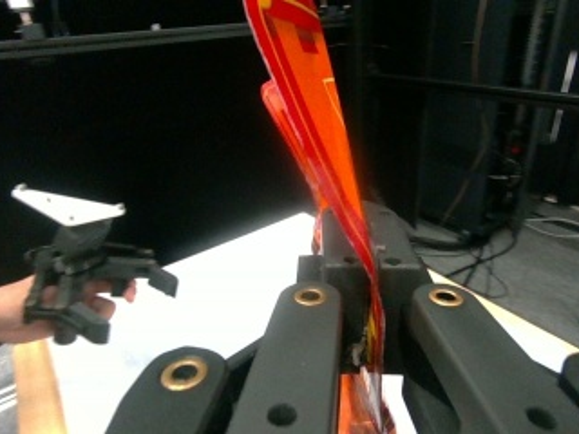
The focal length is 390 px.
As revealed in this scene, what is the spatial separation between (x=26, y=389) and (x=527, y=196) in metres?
1.67

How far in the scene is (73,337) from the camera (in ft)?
1.42

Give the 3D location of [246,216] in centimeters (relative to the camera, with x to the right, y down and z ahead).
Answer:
(-16.3, -0.4, 156.1)

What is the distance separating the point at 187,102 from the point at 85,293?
979mm

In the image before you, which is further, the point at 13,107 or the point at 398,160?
the point at 398,160

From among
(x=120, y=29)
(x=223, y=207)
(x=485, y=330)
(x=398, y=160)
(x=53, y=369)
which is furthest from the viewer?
(x=398, y=160)

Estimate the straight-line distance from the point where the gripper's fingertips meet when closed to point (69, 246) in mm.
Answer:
350

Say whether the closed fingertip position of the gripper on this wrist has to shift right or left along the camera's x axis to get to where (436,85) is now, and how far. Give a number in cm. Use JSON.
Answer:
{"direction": "right", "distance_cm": 46.7}

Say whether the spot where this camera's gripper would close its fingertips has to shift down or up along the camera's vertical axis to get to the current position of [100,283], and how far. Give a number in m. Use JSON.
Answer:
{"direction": "down", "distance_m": 0.063}

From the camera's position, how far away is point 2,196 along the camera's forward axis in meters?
1.09

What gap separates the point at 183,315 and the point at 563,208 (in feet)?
6.91

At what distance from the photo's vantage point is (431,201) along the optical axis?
1644mm

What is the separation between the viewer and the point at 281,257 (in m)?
0.70

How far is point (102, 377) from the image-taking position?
49.7cm

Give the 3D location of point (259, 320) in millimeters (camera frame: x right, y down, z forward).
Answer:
(-41, 147, 560)

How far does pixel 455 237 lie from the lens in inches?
71.02

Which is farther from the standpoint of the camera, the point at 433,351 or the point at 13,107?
the point at 13,107

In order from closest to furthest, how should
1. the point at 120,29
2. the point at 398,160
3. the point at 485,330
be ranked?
the point at 485,330 → the point at 120,29 → the point at 398,160

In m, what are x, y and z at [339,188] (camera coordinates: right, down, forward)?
(0.010, -0.006, 0.079)

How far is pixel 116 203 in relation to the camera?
1.26m

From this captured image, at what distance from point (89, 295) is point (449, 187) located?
1462mm

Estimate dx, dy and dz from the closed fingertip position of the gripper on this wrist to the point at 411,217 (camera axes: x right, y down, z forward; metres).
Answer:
(0.517, -0.005, 1.567)

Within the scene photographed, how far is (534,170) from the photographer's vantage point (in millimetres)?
1475

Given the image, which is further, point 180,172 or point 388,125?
point 388,125

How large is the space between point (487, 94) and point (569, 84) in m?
0.98

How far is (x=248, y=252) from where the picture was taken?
0.72 metres

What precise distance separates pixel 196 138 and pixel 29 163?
0.47 meters
